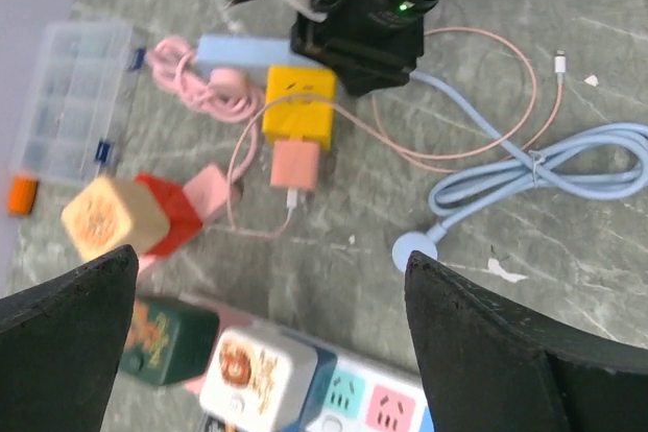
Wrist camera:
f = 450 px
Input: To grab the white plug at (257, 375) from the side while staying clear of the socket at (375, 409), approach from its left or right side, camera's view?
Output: left
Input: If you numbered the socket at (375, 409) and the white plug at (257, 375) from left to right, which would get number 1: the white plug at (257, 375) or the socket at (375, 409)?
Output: the white plug
